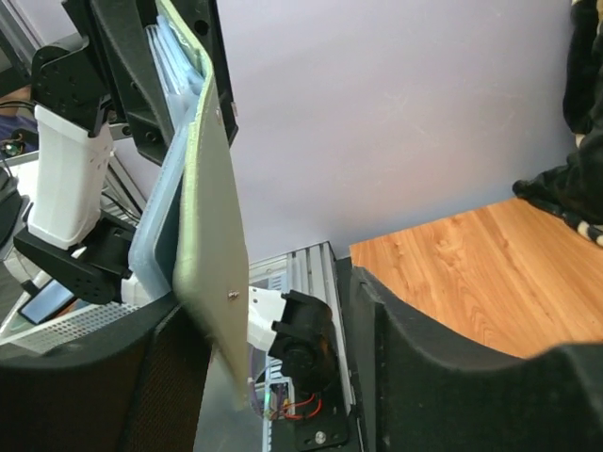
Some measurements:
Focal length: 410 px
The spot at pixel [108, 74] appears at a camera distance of 279 mm.
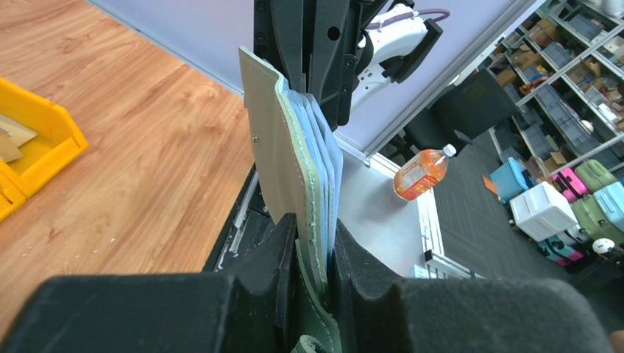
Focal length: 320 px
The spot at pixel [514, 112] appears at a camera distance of 2222 mm.
